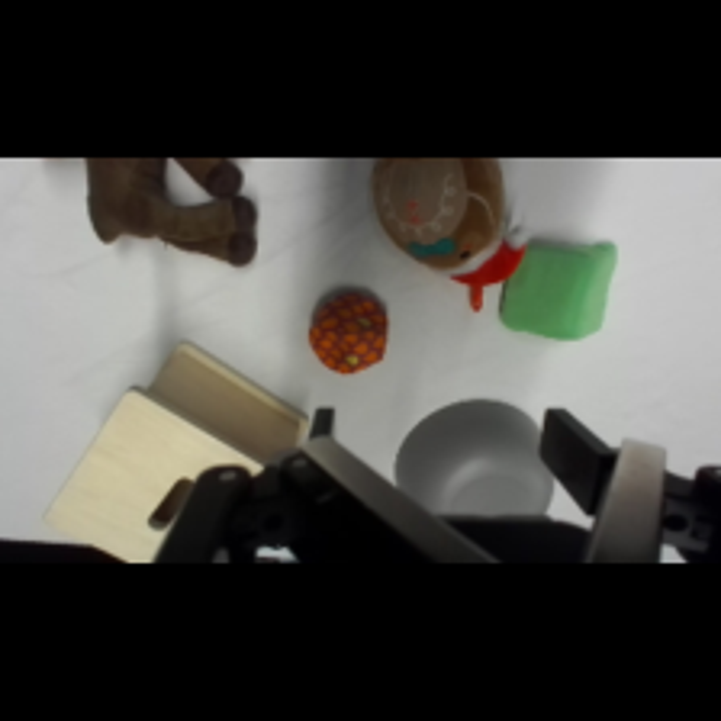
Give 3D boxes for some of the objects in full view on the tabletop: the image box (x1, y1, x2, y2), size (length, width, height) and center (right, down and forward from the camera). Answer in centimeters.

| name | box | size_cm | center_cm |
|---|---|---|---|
| brown gingerbread plush toy | [373, 158, 525, 312] | [13.1, 8.1, 8.5] | [6.9, -11.3, 30.7] |
| dark brown stuffed animal | [87, 158, 258, 267] | [12.5, 7.7, 3.3] | [-14.9, -12.7, 32.0] |
| orange patterned ball | [309, 293, 389, 373] | [6.6, 6.3, 5.2] | [-1.0, -2.7, 35.5] |

